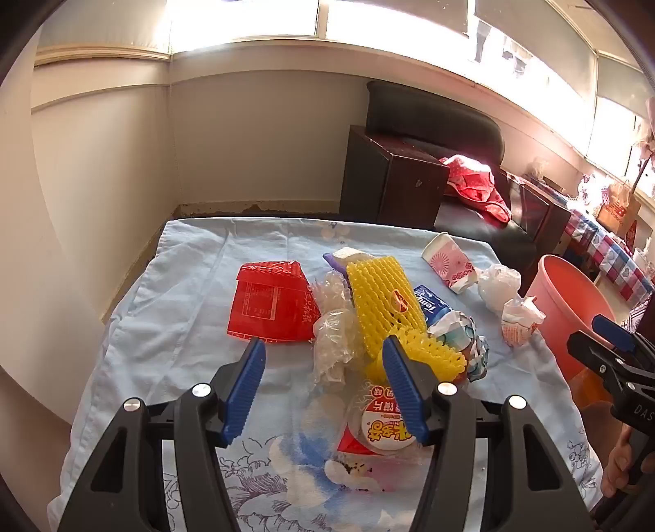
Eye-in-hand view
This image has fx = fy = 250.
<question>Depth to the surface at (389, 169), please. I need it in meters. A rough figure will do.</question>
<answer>It's 0.61 m away.</answer>
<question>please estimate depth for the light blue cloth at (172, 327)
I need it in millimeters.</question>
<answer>Somewhere near 213 mm.</answer>
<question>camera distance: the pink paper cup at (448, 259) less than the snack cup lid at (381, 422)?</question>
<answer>no</answer>
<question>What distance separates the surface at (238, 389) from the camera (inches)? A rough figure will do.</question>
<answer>The depth is 3 in.</answer>
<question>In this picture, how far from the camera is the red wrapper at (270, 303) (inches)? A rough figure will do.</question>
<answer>Estimated at 9 in.</answer>
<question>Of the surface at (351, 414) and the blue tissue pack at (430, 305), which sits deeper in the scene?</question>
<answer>The blue tissue pack at (430, 305), by depth.</answer>
